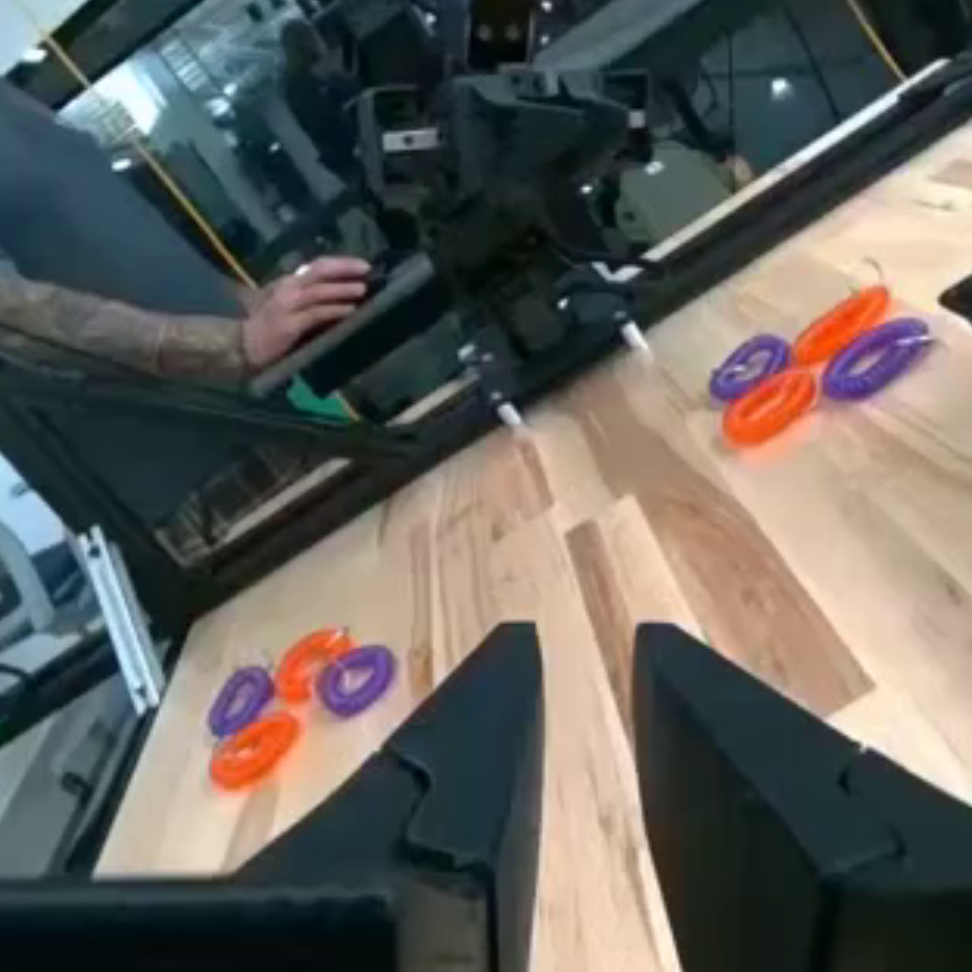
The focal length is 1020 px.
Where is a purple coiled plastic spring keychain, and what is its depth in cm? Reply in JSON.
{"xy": [892, 347], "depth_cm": 50.0}
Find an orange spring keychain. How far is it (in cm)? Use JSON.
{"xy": [316, 652], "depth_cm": 60.2}
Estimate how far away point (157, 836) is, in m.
0.546
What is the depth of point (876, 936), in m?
0.054
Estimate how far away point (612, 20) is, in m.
1.309
